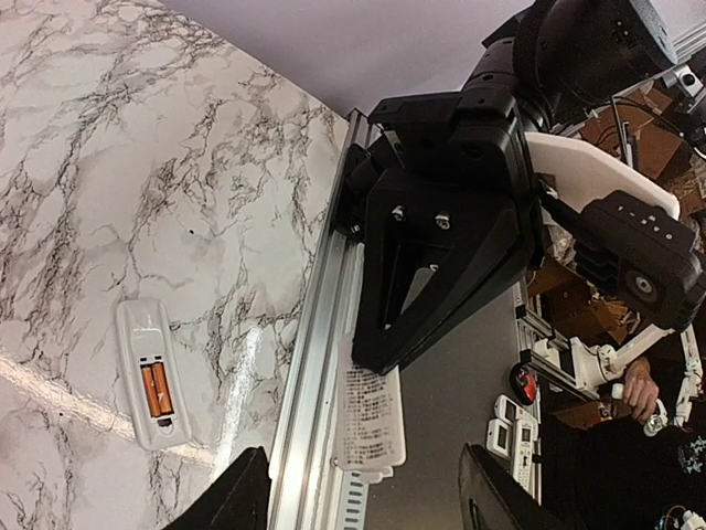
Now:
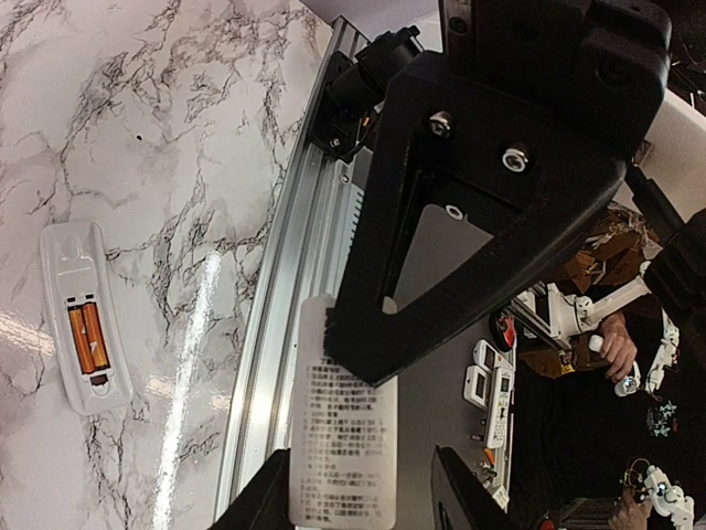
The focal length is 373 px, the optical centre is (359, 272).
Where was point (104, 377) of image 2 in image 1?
[168, 420]
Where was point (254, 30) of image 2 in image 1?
[279, 132]
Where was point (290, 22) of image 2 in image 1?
[310, 121]
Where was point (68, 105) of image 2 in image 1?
[132, 204]
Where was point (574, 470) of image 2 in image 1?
[609, 516]
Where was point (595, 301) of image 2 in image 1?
[617, 349]
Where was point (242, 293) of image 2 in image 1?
[280, 358]
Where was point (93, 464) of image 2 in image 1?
[153, 491]
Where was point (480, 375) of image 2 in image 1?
[501, 428]
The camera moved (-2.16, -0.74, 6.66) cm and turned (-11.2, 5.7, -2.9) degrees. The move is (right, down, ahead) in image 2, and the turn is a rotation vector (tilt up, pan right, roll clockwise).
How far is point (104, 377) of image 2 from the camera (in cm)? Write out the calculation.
Match in image 1: (168, 420)
Lens distortion: too large to triangulate
Estimated depth: about 19.9 cm
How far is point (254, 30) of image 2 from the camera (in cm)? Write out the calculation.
Match in image 1: (279, 132)
Lens distortion: too large to triangulate
Estimated depth: about 39.3 cm
